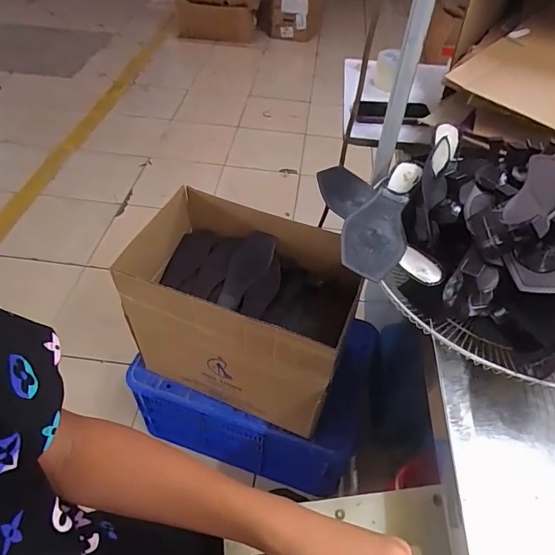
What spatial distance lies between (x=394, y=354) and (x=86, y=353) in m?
0.997

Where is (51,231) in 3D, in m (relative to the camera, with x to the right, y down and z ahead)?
(-0.972, -0.196, 1.797)

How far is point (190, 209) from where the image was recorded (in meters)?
0.977

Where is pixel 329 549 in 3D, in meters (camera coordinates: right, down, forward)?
(0.039, 0.203, 0.313)

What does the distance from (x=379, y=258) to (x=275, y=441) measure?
2.034 ft

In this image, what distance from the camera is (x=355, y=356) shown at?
114.9 cm

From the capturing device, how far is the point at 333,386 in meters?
1.163

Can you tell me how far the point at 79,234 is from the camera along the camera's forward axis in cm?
181.9

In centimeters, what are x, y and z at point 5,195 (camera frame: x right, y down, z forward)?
(-120.6, -36.2, 185.5)

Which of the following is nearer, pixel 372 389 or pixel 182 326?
pixel 182 326

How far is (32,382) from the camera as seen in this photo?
0.352 metres

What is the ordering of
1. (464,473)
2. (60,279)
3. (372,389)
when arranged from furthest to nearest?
(60,279) → (372,389) → (464,473)

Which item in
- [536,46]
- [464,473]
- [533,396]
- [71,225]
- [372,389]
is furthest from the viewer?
[71,225]

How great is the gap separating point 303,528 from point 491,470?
0.782 feet

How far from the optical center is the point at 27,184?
6.277ft

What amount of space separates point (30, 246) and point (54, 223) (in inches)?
6.54

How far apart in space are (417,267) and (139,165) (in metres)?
1.940

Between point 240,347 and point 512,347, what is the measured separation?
0.451 metres

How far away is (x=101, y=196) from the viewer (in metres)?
1.964

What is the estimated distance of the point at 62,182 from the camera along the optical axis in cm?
198.0

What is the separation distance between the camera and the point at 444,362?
52.2 cm

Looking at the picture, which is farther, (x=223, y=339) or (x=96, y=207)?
(x=96, y=207)

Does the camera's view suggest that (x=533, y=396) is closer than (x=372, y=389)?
Yes
